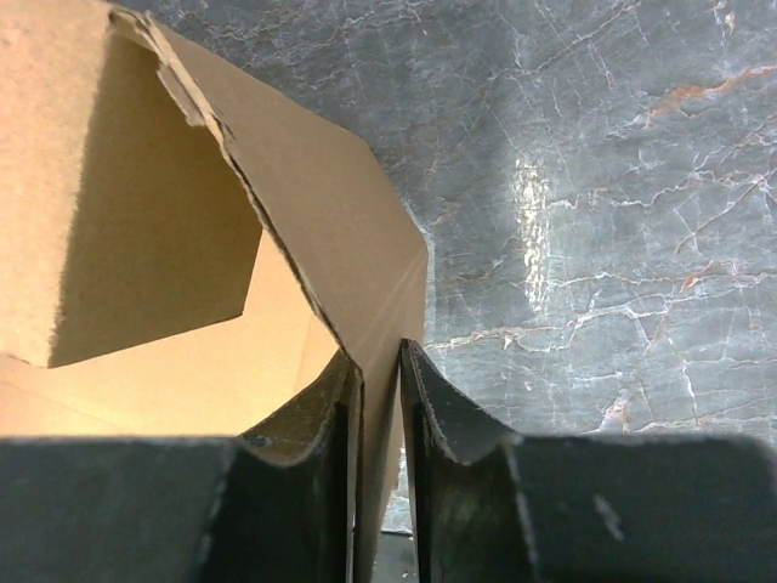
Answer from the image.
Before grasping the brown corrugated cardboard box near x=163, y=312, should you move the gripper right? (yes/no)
no

